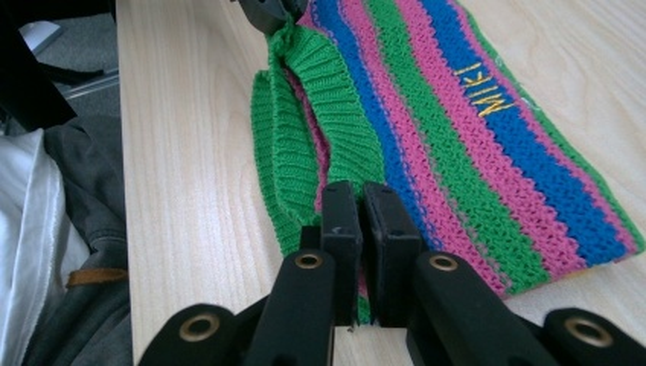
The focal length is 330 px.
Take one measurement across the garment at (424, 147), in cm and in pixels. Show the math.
Actual size ≈ 12.9 cm
Opposite edges: (255, 147), (572, 147)
Apparent size = 572 - 255 = 317 px
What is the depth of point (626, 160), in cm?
15.4
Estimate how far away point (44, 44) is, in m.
1.369
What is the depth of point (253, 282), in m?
0.149
